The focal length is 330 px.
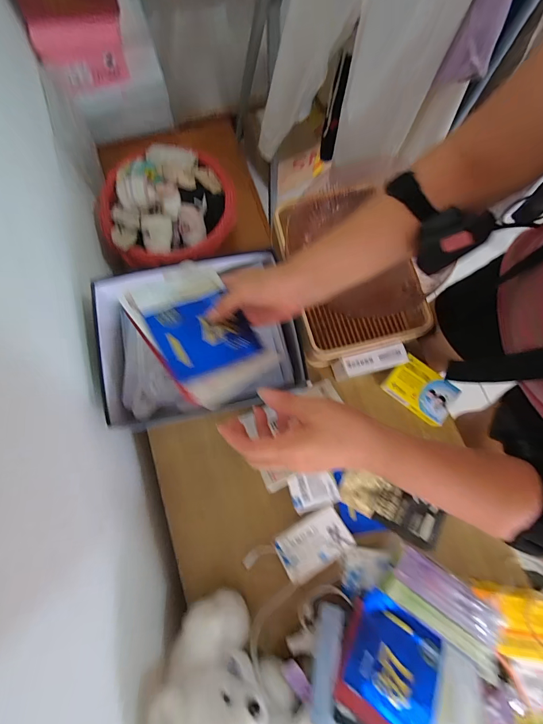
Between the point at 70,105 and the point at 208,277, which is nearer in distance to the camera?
the point at 208,277

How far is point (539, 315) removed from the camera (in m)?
0.350

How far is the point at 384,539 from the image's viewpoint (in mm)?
543

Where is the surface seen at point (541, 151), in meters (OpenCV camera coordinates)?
(0.216, -0.170, 0.268)

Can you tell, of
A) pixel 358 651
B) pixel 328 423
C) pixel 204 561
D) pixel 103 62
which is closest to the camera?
pixel 328 423

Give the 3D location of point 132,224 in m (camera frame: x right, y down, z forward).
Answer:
(-0.283, -0.282, 0.650)

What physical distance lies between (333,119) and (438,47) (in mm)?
543

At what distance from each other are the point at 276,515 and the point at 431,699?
270mm

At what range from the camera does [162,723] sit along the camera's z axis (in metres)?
0.333

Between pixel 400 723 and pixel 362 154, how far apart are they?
83.8 cm

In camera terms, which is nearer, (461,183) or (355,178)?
(461,183)

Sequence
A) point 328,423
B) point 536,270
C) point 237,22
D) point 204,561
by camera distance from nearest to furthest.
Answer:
point 328,423 < point 536,270 < point 204,561 < point 237,22

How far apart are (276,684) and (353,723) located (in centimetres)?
9.8

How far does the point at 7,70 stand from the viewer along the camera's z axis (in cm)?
62.7

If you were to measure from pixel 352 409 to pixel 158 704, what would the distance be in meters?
0.355

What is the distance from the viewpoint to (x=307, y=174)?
1273 mm

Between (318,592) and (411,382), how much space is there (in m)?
0.351

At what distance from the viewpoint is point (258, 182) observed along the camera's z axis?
1361mm

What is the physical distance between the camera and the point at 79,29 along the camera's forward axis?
2.016 ft

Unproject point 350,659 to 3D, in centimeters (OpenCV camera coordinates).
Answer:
(9.7, 36.9, 44.0)

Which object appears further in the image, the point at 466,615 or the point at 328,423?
the point at 466,615

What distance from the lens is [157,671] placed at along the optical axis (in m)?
0.404

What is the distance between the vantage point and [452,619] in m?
0.473
